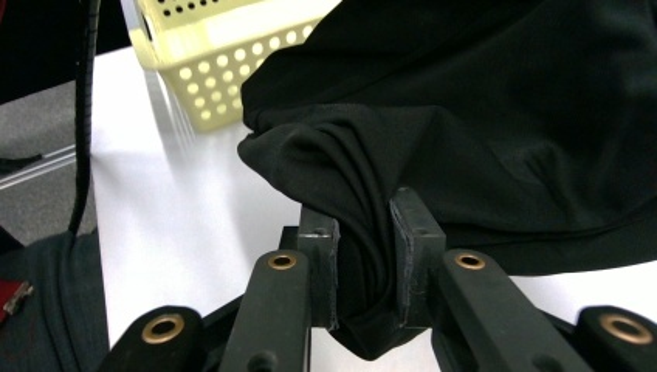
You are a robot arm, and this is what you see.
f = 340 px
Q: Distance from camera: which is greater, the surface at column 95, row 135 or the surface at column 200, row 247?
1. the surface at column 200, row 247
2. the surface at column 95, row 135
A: 2
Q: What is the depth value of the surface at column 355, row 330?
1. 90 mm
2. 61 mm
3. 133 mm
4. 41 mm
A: 1
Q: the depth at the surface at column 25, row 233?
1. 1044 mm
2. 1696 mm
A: 1
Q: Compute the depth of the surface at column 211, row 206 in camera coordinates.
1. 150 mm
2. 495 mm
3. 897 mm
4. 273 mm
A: 4
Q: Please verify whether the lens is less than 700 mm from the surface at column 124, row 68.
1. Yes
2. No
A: 1
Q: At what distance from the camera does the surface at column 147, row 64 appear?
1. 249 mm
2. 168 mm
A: 1
